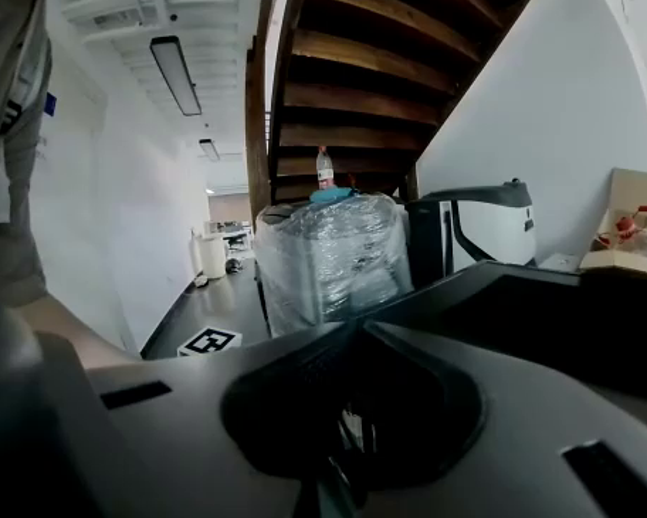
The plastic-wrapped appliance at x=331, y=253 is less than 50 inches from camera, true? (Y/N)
Y.

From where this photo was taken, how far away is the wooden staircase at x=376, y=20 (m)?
0.584

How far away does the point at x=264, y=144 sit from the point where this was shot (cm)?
137.6

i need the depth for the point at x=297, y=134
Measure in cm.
121.1

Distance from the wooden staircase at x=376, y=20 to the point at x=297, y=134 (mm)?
787

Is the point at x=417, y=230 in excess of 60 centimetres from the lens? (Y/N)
Y.

